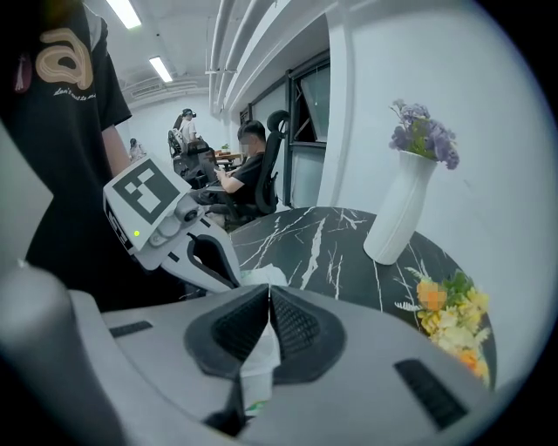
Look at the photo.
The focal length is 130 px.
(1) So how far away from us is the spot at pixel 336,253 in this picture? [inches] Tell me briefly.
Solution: In this image, the depth of the spot at pixel 336,253 is roughly 11 inches.
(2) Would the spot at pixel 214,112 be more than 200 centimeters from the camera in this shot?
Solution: Yes
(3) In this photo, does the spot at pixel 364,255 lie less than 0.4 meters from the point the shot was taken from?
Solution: Yes
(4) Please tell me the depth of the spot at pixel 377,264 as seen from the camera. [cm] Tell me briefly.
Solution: From the viewpoint of this photo, the spot at pixel 377,264 is 25 centimeters away.
